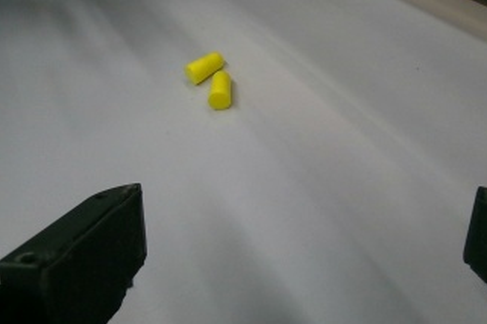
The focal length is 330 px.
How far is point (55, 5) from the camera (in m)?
0.290
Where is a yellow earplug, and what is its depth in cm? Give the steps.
Position in the image: (201, 67)
Edges: (188, 76), (220, 55)
Size in pixels = √((220 − 188)² + (76 − 55)²) = 38 px
Actual size ≈ 2.4 cm
Depth = focal length × actual size / size in pixels = 330 × 2.4 / 38 = 20.8 cm
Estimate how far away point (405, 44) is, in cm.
20.1
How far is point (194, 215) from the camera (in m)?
0.150
